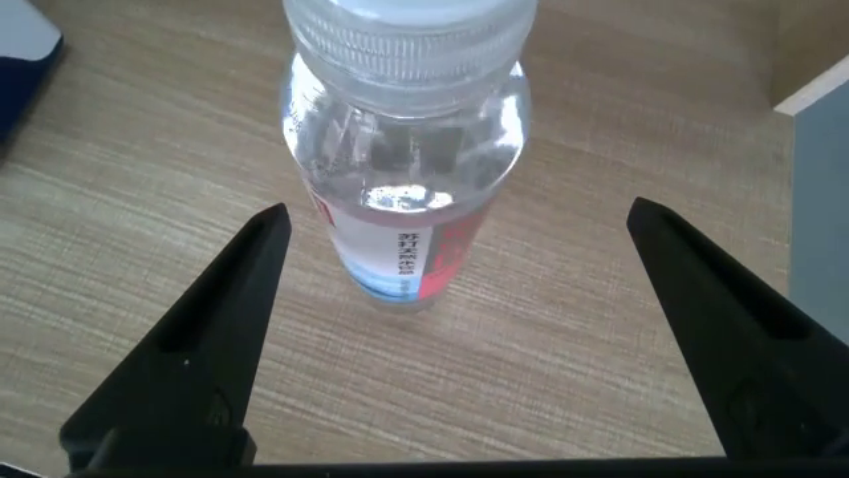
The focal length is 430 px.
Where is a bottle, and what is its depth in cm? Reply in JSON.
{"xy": [405, 94], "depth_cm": 6.5}
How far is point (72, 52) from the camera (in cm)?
27.1
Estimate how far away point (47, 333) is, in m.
0.222
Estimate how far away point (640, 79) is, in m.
0.294
